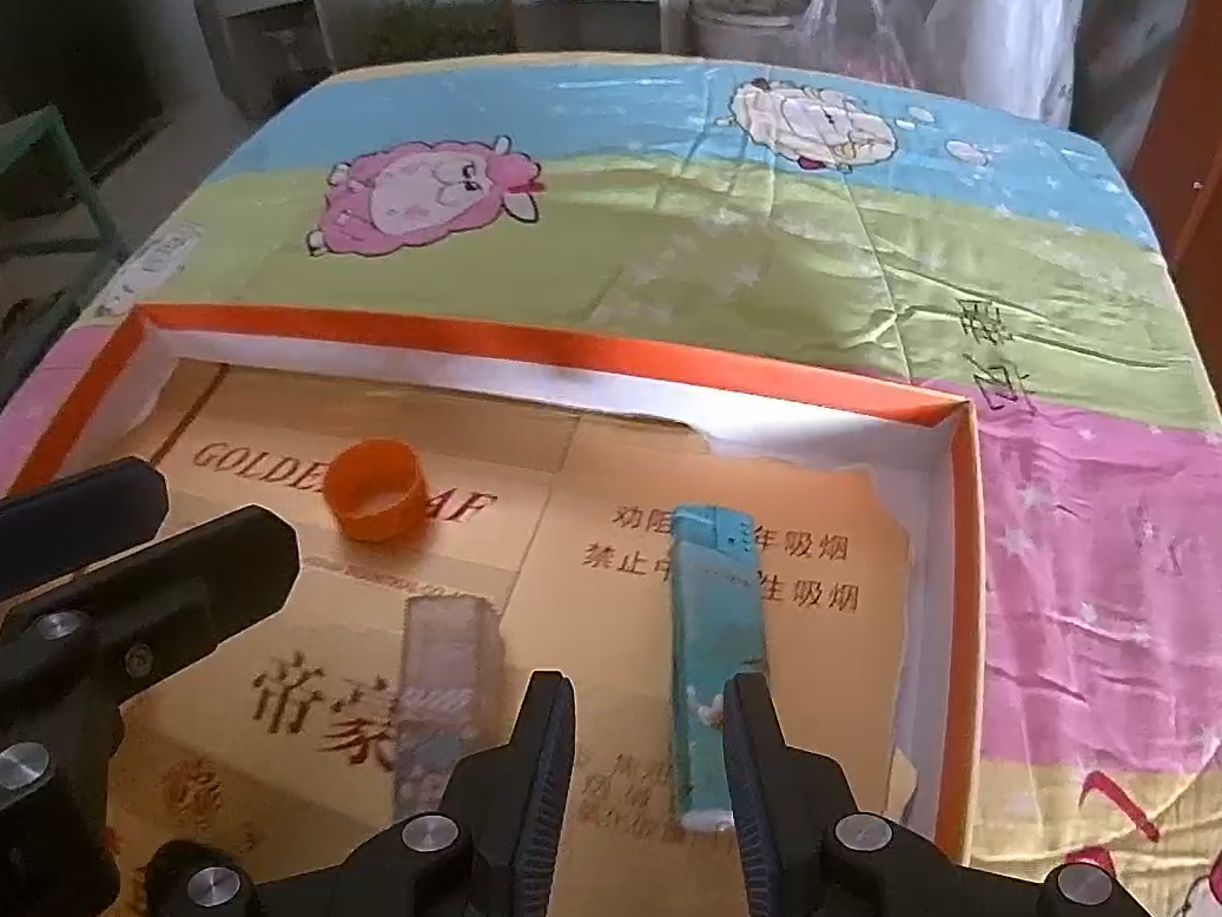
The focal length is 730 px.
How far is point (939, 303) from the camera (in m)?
0.258
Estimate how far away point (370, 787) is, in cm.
15.8
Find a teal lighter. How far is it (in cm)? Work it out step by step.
Pixel: (715, 556)
Endpoints: (672, 668), (767, 667)
Size in pixels = sqrt((767 - 672)^2 + (668 - 667)^2) = 95 px
Physical size: about 2.2 cm
Depth = focal length * physical size / size in pixels = 730 * 2.2 / 95 = 16.9 cm
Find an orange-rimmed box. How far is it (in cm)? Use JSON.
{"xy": [761, 408], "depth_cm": 20.3}
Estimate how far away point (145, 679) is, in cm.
8.1
